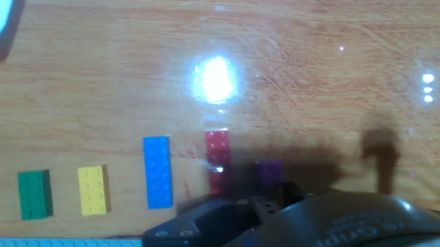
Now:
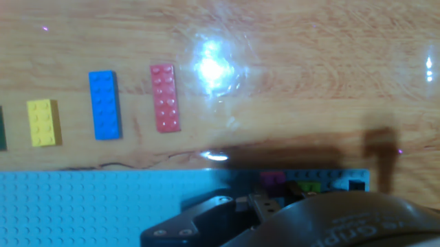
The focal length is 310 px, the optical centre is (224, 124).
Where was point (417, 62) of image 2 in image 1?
out of view
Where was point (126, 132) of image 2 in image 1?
[177, 199]
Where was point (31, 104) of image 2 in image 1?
[83, 171]
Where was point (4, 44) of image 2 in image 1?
[52, 105]
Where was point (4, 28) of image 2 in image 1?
[52, 88]
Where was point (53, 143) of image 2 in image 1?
[104, 211]
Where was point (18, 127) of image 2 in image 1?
[65, 192]
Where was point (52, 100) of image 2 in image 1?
[103, 166]
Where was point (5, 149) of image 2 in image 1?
[51, 214]
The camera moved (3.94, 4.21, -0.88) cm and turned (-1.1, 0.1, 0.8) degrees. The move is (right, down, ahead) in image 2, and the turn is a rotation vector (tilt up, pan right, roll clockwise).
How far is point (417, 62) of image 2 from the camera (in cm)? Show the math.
Match in image 1: out of view, so can't triangulate
Estimated depth ≈ 23.2 cm
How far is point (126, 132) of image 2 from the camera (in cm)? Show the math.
Match in image 1: (177, 199)
Lens distortion: small
Corrected for the turn = (177, 199) rotated by (1.1, -0.1, -0.8) degrees = (178, 193)
Parallax in y = 193 - 132 = 61 px
Pixels from centre = 193 - 124 = 69 px
Depth = (focal length × move down - pixels from centre × move ahead) / parallax = (310 × 4.21 - 69 × (-0.88)) / 61 = (1305.1 - (-60.72)) / 61 = 1365.82 / 61 = 22.4 cm
